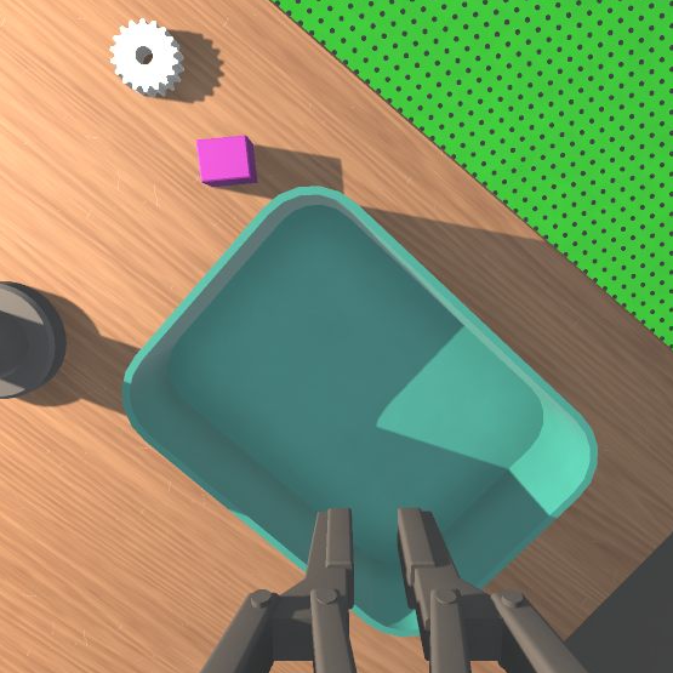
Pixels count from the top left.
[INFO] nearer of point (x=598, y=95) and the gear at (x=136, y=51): The gear at (x=136, y=51)
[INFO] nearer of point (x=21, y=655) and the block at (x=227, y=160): The block at (x=227, y=160)
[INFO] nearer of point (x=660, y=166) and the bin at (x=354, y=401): The bin at (x=354, y=401)
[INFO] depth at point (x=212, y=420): 42 centimeters
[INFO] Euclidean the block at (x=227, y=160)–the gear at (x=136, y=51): 10 centimeters
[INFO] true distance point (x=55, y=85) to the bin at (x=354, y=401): 32 centimeters
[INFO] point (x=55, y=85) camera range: 38 centimeters
